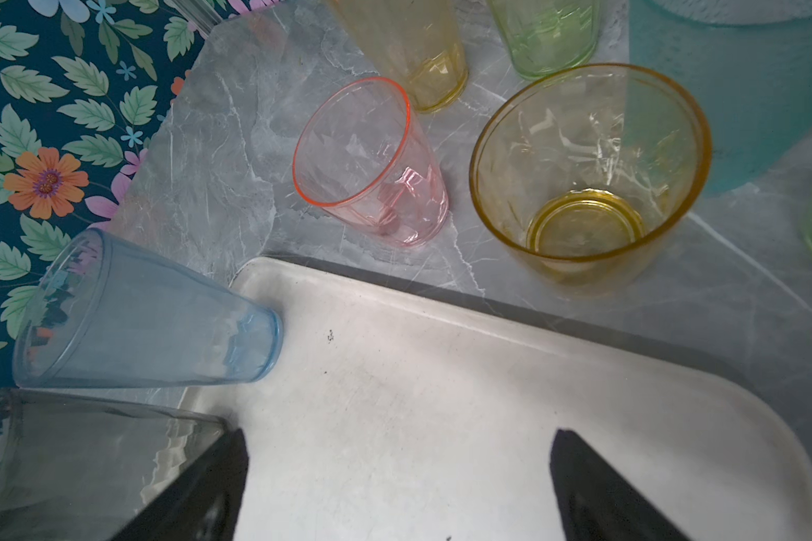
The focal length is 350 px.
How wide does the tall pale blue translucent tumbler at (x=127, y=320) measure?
79 millimetres

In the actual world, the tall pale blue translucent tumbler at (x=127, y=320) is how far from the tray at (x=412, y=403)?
170 millimetres

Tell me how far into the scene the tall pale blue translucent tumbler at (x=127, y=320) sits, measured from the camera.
191 millimetres

